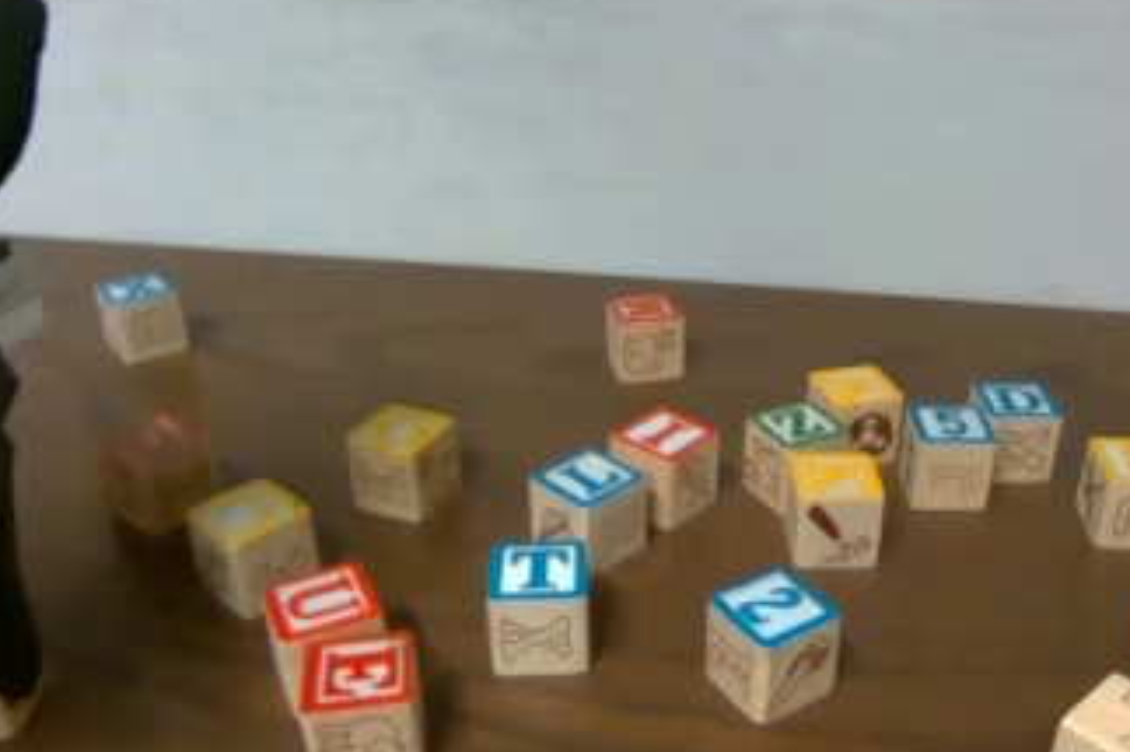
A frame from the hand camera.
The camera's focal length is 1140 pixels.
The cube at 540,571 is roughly 3 cm across.
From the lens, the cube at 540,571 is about 35 cm away.
